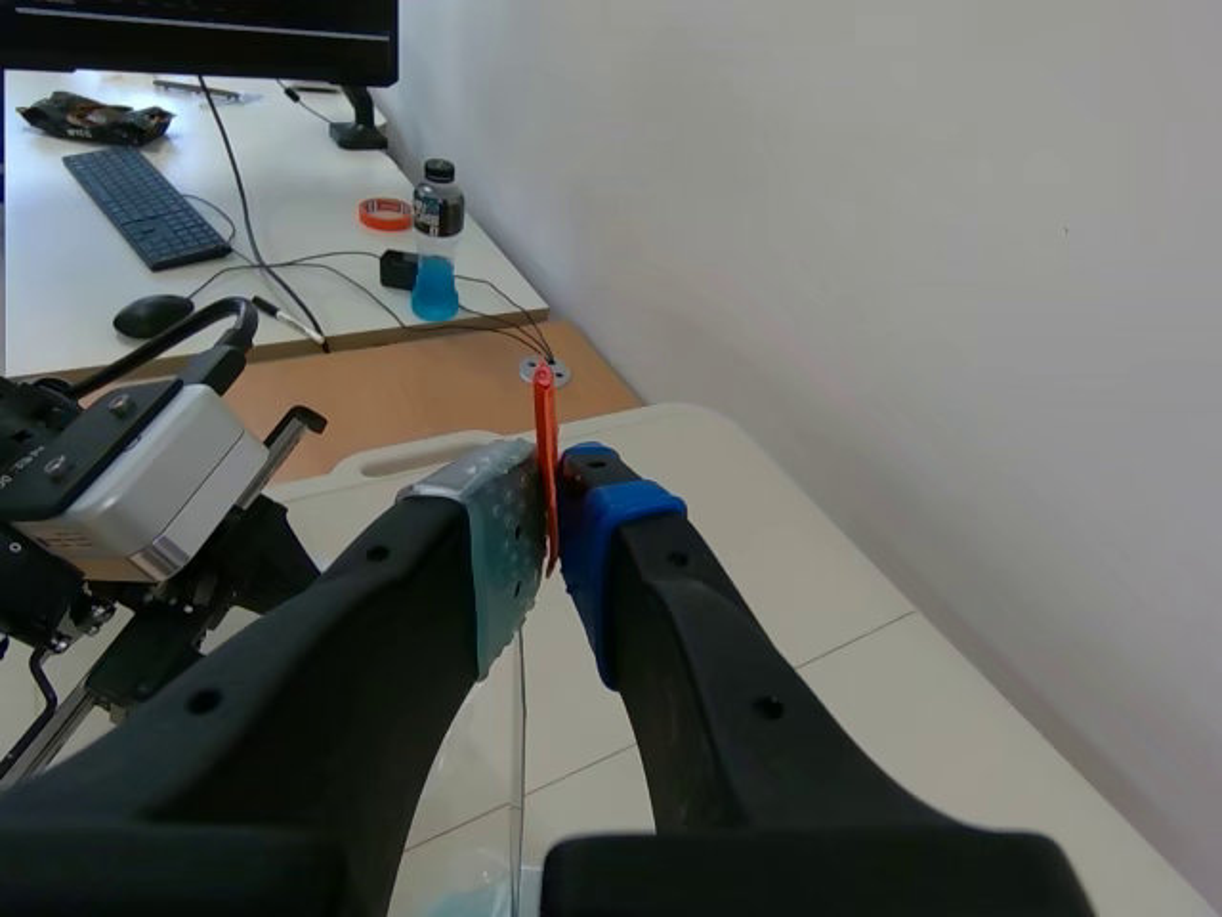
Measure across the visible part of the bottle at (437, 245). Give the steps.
Actual size ≈ 22.9 cm
Edge pixels: (436, 320), (440, 159)
Apparent size = √((440 − 436)² + (320 − 159)²) = 161 px
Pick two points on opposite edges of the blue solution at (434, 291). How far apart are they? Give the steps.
Actual size ≈ 9.1 cm
Edge pixels: (434, 256), (434, 319)
Apparent size = 319 − 256 = 63 px
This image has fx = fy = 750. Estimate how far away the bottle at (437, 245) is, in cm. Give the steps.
Depth = focal length × actual size / apparent size = 750 × 22.9 / 161 = 106.7 cm
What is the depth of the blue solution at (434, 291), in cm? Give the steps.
Depth = focal length × actual size / apparent size = 750 × 9.1 / 63 = 108.3 cm
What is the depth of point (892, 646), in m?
0.53
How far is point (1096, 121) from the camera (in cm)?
52.2
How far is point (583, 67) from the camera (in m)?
1.01
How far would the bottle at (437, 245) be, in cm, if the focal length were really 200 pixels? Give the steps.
Depth = focal length × actual size / apparent size = 200 × 22.9 / 161 = 28.4 cm
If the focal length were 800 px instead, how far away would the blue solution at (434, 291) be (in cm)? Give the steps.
Depth = focal length × actual size / apparent size = 800 × 9.1 / 63 = 115.6 cm
